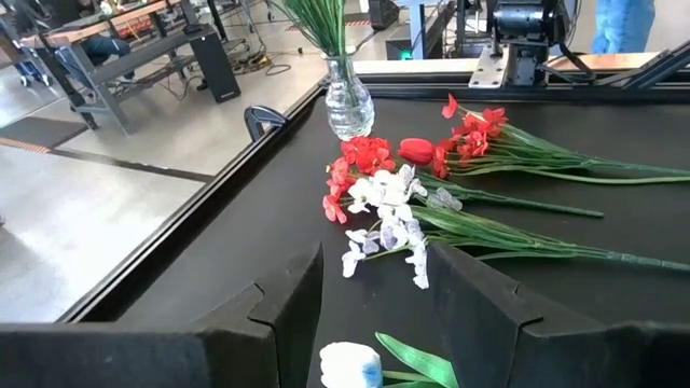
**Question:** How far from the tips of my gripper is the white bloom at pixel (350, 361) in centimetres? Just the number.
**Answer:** 16.2

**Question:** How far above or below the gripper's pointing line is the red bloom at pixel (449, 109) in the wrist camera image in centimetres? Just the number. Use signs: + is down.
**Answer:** -0.8

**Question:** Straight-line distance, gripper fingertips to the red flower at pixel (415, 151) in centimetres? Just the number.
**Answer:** 34.6

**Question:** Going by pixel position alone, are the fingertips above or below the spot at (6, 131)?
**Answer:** below

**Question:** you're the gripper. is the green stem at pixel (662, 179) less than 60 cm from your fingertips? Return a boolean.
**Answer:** true

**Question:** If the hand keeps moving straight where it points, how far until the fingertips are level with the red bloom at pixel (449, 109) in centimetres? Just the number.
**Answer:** 36.9

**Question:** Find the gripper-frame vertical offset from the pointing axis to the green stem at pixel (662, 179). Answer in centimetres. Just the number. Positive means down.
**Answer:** 5.0

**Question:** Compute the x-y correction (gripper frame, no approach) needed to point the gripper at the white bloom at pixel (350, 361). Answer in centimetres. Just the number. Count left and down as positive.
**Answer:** (0.8, 13.4)

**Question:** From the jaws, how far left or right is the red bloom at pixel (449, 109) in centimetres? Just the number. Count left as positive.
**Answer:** -12.0

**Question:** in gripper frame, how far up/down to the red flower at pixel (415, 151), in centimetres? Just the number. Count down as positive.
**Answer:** 4.0

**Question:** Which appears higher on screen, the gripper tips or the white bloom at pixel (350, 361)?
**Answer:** the gripper tips

